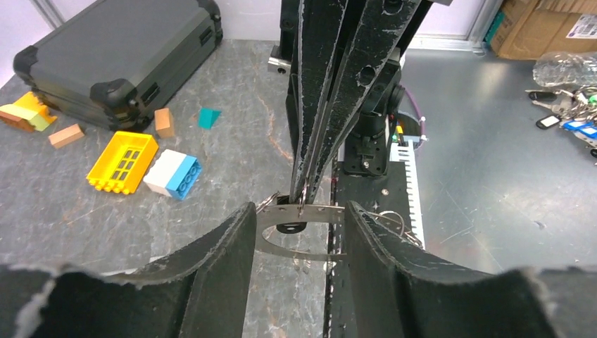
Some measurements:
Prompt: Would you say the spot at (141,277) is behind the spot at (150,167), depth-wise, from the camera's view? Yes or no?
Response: No

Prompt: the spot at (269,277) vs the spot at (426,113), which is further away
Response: The spot at (426,113)

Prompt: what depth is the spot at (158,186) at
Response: 45.8 cm

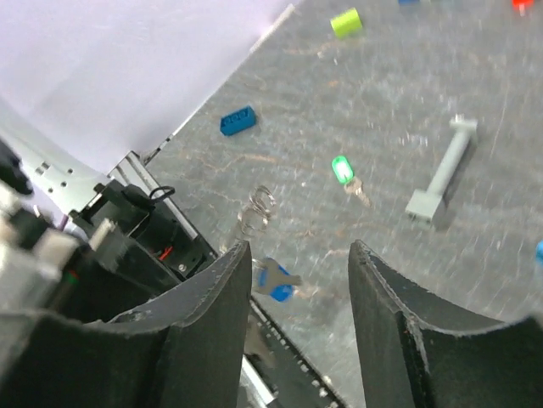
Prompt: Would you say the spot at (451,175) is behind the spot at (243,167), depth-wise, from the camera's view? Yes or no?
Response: No

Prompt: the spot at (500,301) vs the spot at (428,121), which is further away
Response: The spot at (428,121)

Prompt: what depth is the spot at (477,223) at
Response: 37.9 cm

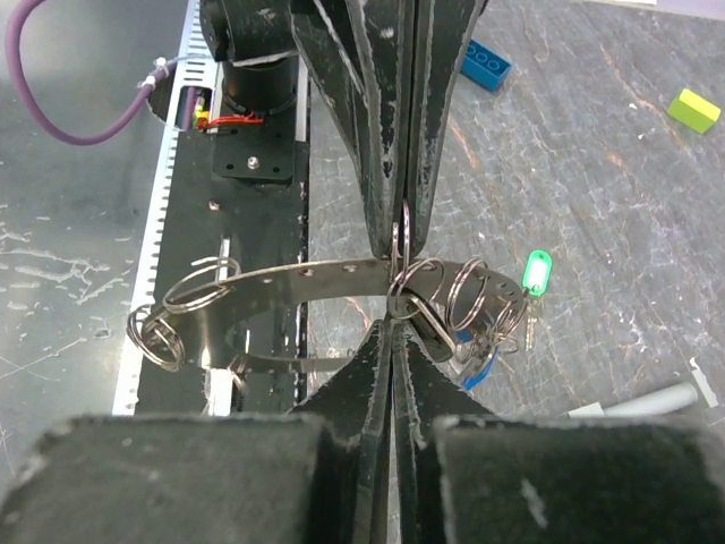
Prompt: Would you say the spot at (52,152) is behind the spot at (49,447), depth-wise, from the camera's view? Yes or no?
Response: Yes

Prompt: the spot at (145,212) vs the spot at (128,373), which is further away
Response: The spot at (145,212)

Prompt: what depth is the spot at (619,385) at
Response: 40.7 cm

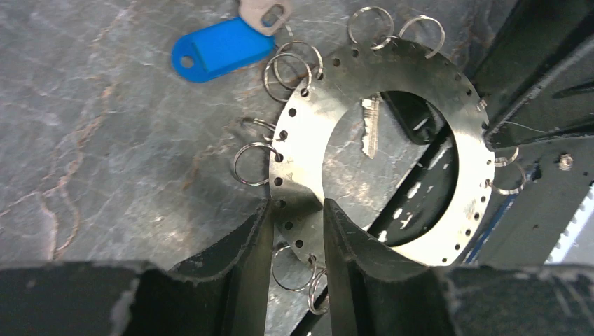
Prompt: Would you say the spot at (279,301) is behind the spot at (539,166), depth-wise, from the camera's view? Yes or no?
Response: No

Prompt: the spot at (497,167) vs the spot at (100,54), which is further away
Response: The spot at (497,167)

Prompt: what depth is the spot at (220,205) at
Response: 14.7 cm

